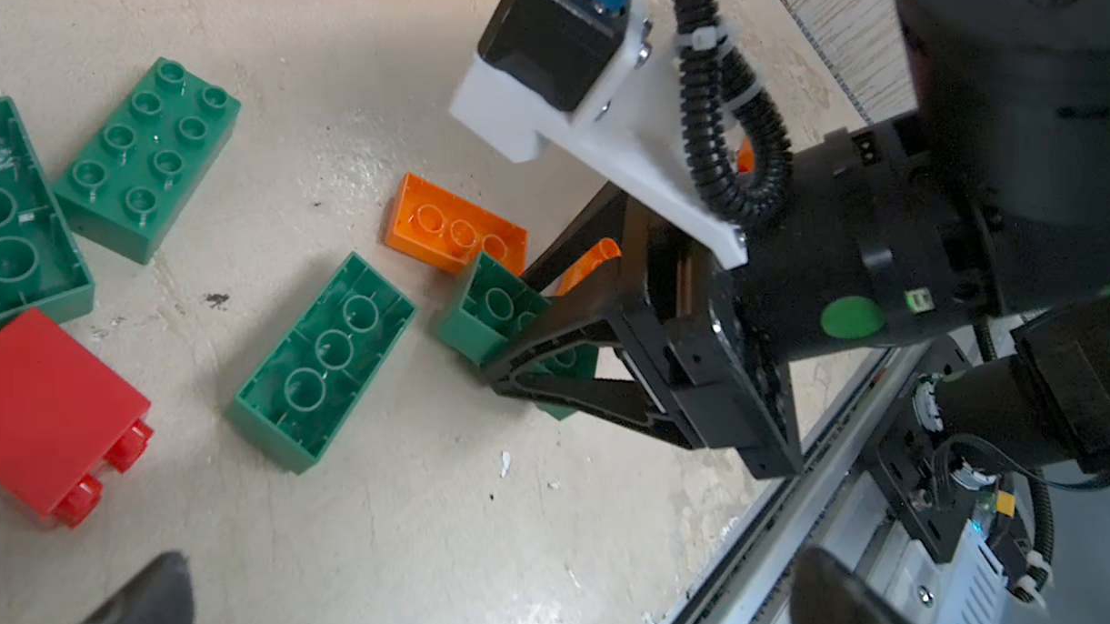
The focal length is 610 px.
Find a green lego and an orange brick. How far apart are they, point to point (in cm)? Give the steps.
Green lego: at (291, 409), depth ≈ 19.2 cm
Orange brick: at (443, 227), depth ≈ 26.5 cm
Offset in the image plane ≈ 6.8 cm
Depth offset = 26.5 − 19.2 = 7.3 cm
Straight-line distance = √(offset in the image plane² + depth offset²) = √(6.8² + 7.3²) = 10.0 cm
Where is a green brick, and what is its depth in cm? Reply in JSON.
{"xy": [0, 246], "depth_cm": 17.0}
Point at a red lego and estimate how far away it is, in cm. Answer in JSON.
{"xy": [30, 409], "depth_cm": 14.9}
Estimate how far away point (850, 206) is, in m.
0.161
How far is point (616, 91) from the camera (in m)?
0.166
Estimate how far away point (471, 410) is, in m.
0.247
